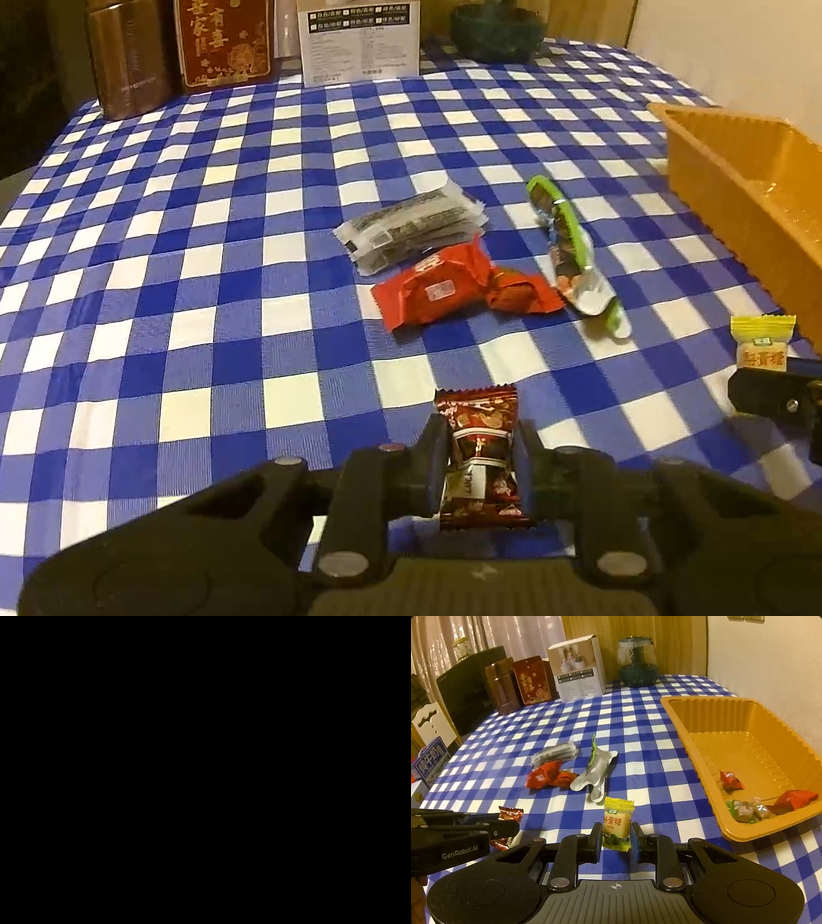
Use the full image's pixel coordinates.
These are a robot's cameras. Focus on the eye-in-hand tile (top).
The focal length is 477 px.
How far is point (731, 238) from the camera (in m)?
0.315
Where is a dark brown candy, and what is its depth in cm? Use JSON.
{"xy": [478, 458], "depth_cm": 14.3}
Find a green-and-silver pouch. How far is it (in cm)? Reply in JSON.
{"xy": [575, 253], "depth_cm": 25.7}
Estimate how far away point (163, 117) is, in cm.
40.5
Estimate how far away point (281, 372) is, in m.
0.218
